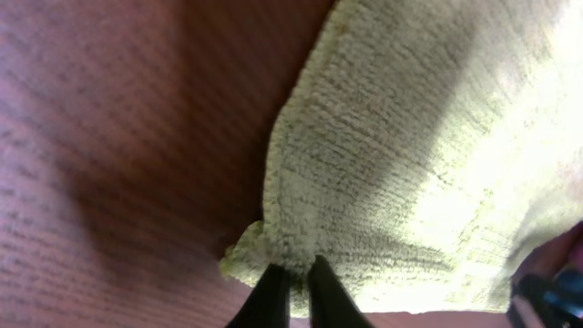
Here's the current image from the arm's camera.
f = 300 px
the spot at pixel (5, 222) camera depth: 6.2 cm
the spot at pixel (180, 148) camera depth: 7.5 cm
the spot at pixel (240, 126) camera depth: 8.0 cm
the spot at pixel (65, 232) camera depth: 6.9 cm
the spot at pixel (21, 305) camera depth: 7.1 cm
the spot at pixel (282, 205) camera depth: 9.2 cm
